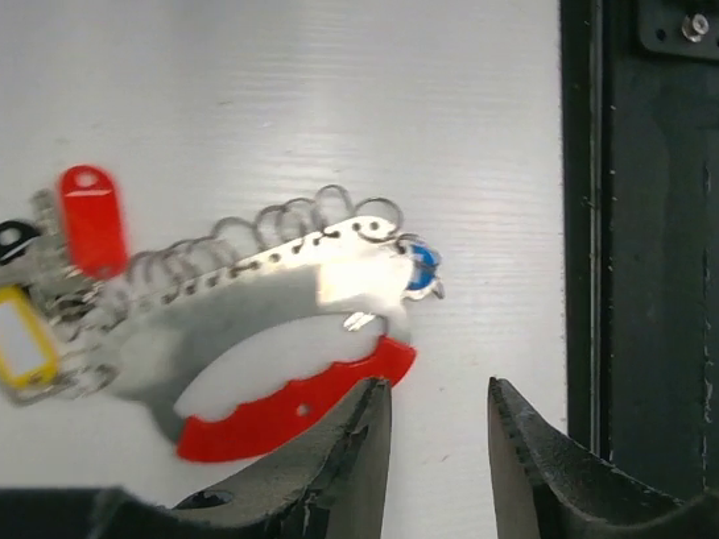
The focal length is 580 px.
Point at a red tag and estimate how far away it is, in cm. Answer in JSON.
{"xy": [89, 194], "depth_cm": 24.3}
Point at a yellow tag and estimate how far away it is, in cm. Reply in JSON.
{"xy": [11, 335], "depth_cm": 23.9}
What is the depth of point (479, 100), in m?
0.29
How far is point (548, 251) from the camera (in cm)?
30.4
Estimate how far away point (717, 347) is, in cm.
33.6
